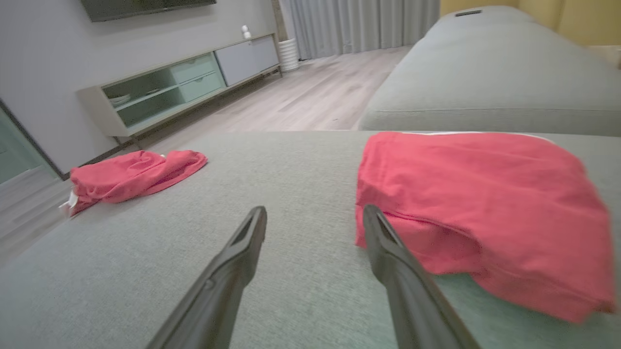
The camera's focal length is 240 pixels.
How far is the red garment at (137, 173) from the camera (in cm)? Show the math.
Real span ≈ 22.2 cm
Opposite edges: (73, 191), (204, 156)
Span in pixels = sqrt((204 - 73)^2 + (191 - 156)^2) = 136 px
Distance = focal length * real span / span in pixels = 240 * 22.2 / 136 = 39.2 cm
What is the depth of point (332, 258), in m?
0.192
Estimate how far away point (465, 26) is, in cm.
107.1
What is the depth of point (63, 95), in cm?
162.4
